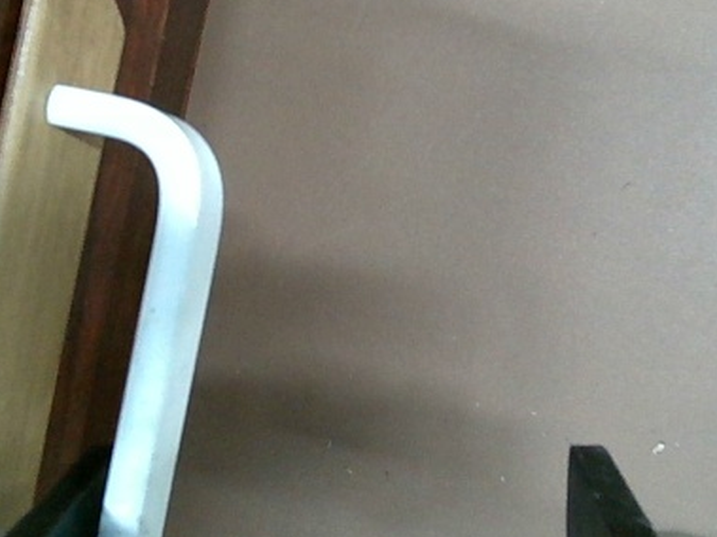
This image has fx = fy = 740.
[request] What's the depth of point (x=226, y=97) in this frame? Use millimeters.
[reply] 284
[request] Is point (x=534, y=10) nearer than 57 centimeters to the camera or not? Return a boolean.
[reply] True
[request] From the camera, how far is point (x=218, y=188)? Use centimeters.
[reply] 13.2
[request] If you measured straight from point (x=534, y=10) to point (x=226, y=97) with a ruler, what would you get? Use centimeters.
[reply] 12.1
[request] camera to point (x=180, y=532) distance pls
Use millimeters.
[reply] 294
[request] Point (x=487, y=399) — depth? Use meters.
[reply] 0.264
